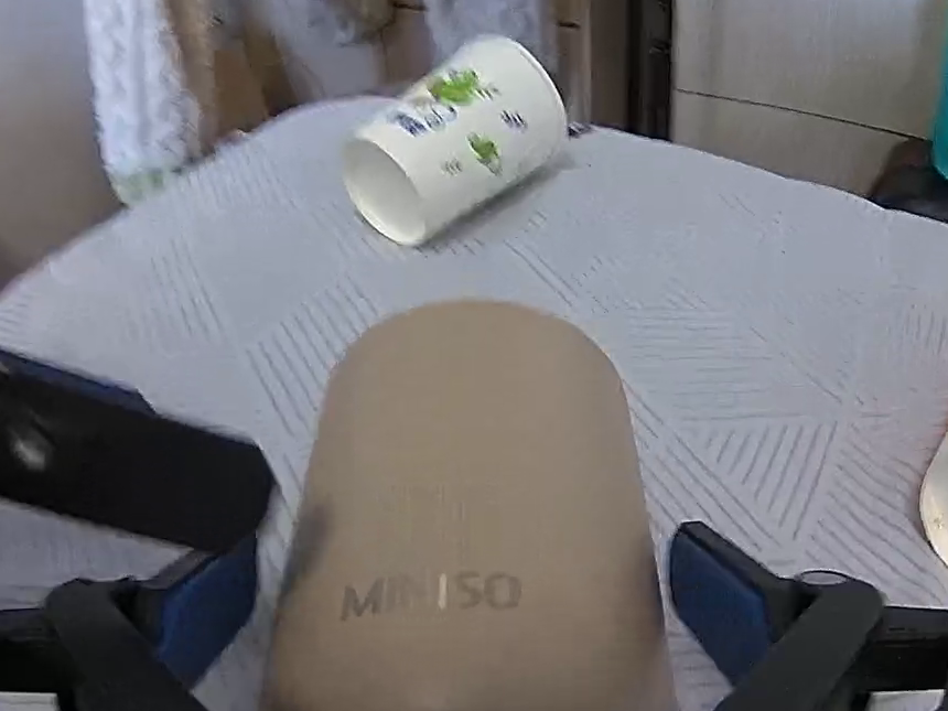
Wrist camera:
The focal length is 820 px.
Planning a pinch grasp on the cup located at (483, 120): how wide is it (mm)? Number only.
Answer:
56
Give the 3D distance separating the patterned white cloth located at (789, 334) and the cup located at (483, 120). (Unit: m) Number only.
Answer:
0.146
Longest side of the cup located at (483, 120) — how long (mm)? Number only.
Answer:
100
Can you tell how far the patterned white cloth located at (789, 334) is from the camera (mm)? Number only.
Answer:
280
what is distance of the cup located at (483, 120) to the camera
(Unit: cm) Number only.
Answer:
32.3
